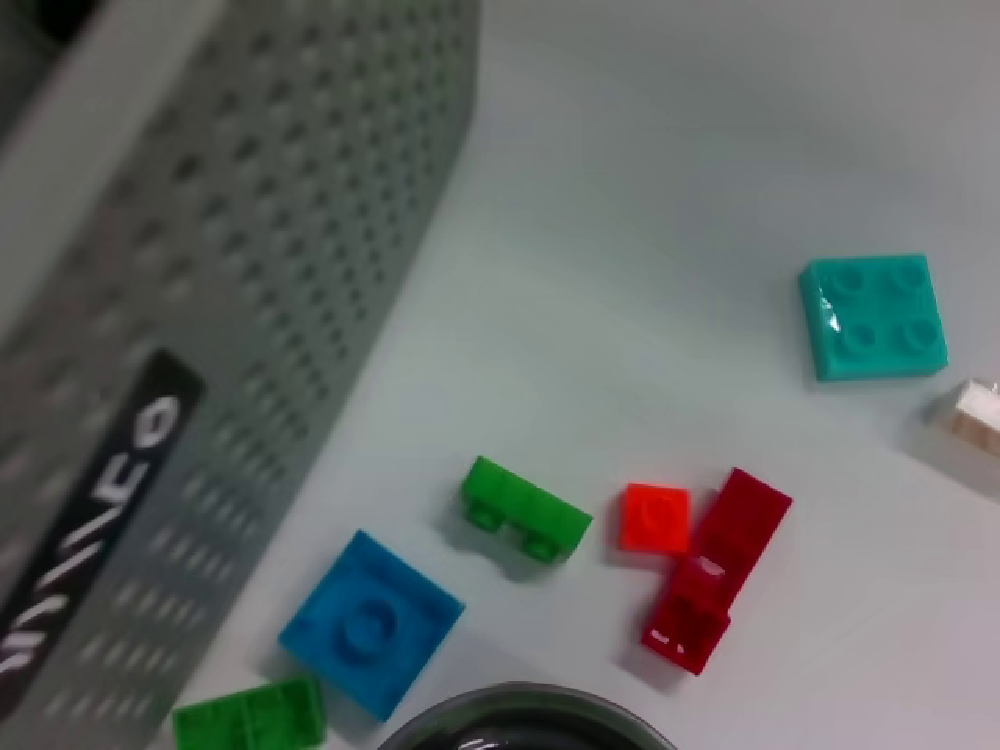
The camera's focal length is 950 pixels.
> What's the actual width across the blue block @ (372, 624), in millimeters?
31mm
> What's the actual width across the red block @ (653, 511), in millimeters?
16mm
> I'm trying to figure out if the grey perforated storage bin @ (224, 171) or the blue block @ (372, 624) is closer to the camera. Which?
the grey perforated storage bin
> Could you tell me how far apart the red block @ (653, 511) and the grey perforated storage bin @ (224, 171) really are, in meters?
0.14m
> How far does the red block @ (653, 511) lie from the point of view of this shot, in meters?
0.23m
